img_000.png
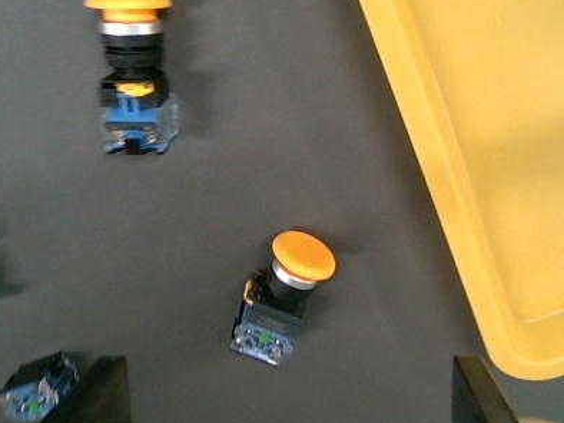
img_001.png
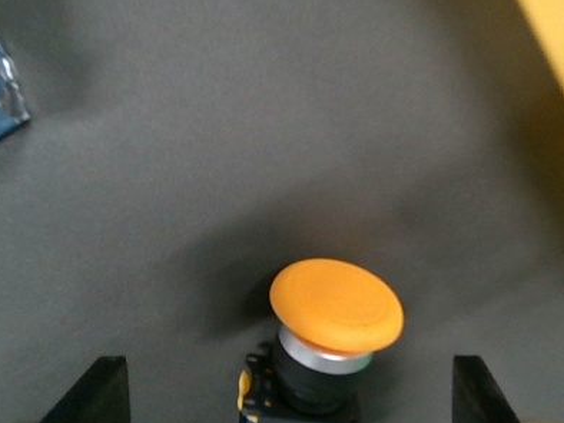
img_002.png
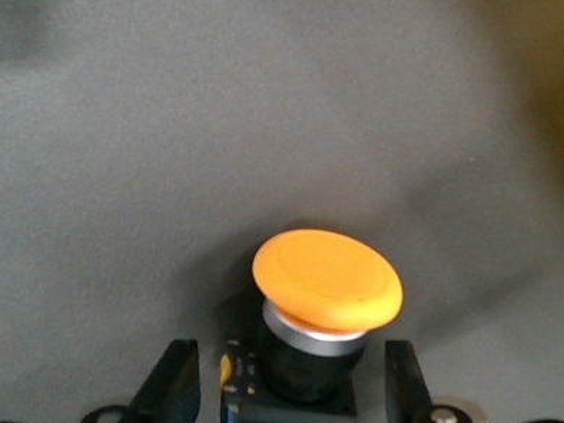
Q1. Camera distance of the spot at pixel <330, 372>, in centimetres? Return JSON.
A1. {"result_cm": 14.4}

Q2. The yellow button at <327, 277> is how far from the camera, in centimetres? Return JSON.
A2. {"result_cm": 14.0}

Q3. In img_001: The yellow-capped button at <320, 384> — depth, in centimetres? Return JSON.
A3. {"result_cm": 16.1}

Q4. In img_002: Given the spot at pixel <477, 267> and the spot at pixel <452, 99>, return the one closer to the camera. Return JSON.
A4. {"result": "spot at pixel <452, 99>"}

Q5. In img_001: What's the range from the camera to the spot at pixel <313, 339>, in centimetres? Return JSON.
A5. {"result_cm": 15.1}

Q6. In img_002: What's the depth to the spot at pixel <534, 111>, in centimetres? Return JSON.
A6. {"result_cm": 14.8}

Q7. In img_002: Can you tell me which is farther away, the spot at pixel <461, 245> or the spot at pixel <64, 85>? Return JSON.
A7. {"result": "spot at pixel <461, 245>"}

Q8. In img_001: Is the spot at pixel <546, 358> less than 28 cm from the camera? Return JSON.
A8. {"result": true}

